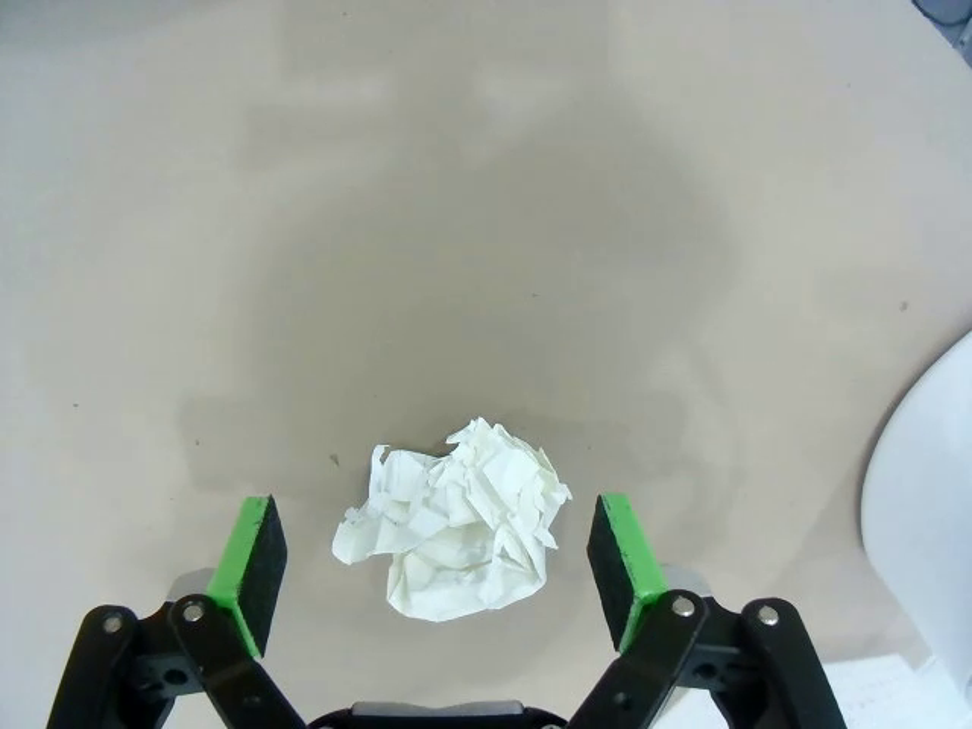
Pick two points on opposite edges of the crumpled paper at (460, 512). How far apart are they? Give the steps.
Actual size ≈ 5.9 cm
Edge pixels: (411, 617), (502, 426)
Size in the image = √((502 - 411)² + (617 - 426)²) = 212 px
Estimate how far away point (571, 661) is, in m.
0.212
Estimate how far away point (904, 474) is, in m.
0.160
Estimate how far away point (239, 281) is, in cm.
12.9
